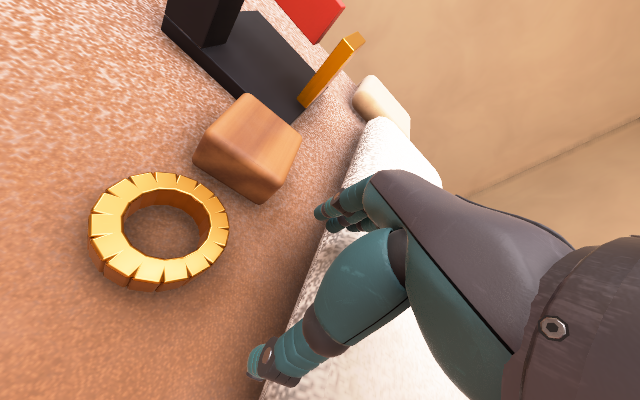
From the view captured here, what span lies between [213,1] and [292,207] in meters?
0.228

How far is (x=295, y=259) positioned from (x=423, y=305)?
0.640 feet

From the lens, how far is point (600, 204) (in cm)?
150.4

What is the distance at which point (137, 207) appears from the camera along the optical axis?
17.1 centimetres

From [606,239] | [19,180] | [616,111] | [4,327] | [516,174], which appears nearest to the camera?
[4,327]

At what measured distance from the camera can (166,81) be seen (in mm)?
250

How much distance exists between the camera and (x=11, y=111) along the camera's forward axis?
0.517ft

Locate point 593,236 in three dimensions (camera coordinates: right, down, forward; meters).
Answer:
(1.632, 0.218, 1.421)

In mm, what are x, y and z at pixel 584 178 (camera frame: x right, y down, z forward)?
(1870, -152, 1683)

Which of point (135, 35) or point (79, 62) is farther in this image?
point (135, 35)

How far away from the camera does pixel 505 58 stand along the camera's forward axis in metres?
1.693

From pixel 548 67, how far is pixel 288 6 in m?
2.208

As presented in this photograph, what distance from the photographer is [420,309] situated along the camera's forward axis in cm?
6.5

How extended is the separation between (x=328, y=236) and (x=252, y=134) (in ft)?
0.402

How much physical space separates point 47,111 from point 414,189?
25.1 centimetres

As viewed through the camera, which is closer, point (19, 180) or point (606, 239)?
point (19, 180)

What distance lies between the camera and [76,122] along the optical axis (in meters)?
0.179

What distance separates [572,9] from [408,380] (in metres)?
2.362

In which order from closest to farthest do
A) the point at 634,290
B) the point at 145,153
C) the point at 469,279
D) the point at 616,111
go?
the point at 634,290, the point at 469,279, the point at 145,153, the point at 616,111

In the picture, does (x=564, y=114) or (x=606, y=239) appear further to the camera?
(x=564, y=114)

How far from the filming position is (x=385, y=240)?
8.2 centimetres

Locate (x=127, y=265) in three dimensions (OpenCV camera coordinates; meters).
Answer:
(-0.111, 0.038, 0.138)

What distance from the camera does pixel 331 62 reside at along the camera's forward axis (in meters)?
0.301
